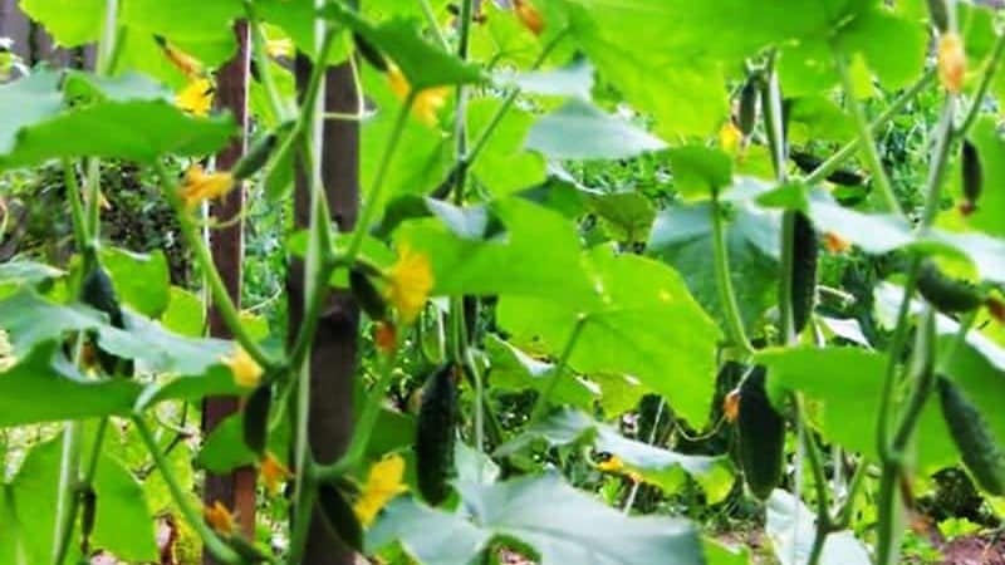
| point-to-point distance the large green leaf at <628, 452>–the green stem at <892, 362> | 0.4 metres |
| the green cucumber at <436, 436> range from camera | 1.7 metres |
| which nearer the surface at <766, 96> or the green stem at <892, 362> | the green stem at <892, 362> |
